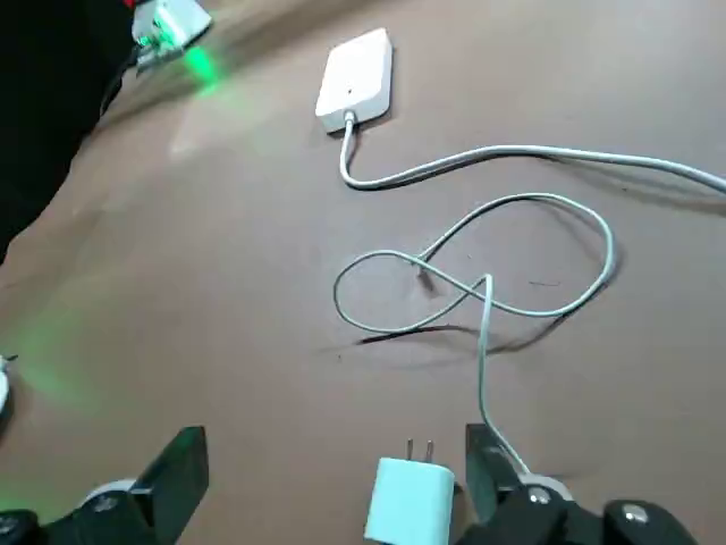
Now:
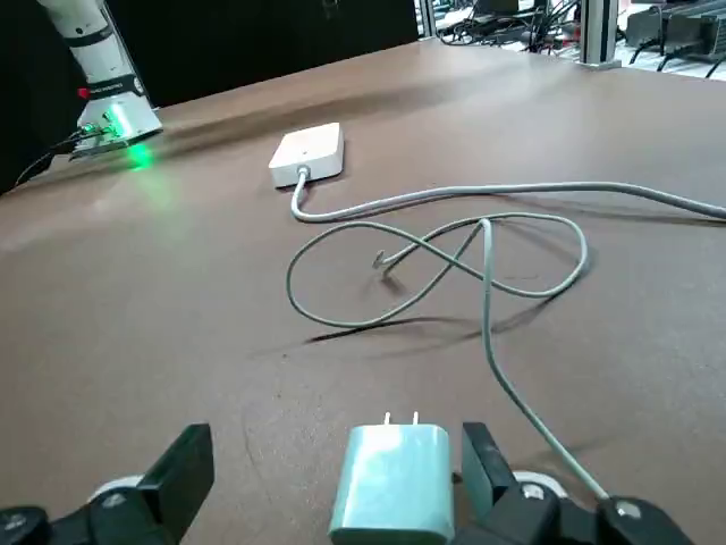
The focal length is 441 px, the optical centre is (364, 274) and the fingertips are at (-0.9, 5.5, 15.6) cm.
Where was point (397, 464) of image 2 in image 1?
[411, 497]
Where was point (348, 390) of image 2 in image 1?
[383, 402]
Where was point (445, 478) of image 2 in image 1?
[445, 514]
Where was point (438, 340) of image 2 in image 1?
[462, 353]
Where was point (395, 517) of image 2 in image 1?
[408, 538]
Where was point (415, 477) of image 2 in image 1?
[423, 510]
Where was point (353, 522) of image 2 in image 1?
[379, 536]
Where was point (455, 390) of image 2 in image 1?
[469, 411]
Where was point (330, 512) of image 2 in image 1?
[366, 520]
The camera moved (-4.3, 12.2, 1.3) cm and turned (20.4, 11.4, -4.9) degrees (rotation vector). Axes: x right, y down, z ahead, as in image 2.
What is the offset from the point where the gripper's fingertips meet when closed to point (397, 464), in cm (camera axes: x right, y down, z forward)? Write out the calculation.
Same point in image 1: (411, 497)
Lens distortion: small
With the camera's turn undone = (411, 497) rotated by (-20.4, -11.4, 4.9) degrees = (289, 752)
Parallax in y = 752 - 464 = 288 px
Pixels from centre = 752 - 274 = 478 px
Depth = (focal length * move down - pixels from centre * move ahead) / parallax = (441 * 12.2 - 478 * 1.3) / 288 = (5380.2 - 621.4) / 288 = 4758.8 / 288 = 16.5 cm
Right of the camera = (x - centre x) * depth / focal length = (397 - 364) * 16.5 / 441 = 1.2 cm
Down from the camera = (y - centre y) * depth / focal length = (464 - 274) * 16.5 / 441 = 7.1 cm
From the fingertips = (right, down, depth) - fingertips = (1.2, 7.1, 16.5) - (-0.9, 5.5, 15.6) = (2.1, 1.6, 0.9) cm
Is that point where the fingertips would close? no
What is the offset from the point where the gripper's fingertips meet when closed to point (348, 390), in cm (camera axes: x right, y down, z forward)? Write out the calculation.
Same point in image 1: (383, 402)
Lens distortion: small
With the camera's turn undone = (383, 402) rotated by (-20.4, -11.4, 4.9) degrees = (267, 603)
Parallax in y = 603 - 390 = 213 px
Pixels from centre = 603 - 274 = 329 px
Depth = (focal length * move down - pixels from centre * move ahead) / parallax = (441 * 12.2 - 329 * 1.3) / 213 = (5380.2 - 427.7) / 213 = 4952.5 / 213 = 23.3 cm
Right of the camera = (x - centre x) * depth / focal length = (348 - 364) * 23.3 / 441 = -0.8 cm
Down from the camera = (y - centre y) * depth / focal length = (390 - 274) * 23.3 / 441 = 6.1 cm
From the fingertips = (right, down, depth) - fingertips = (-0.8, 6.1, 23.3) - (-0.9, 5.5, 15.6) = (0.1, 0.6, 7.7) cm
Is that point where the fingertips would close? no
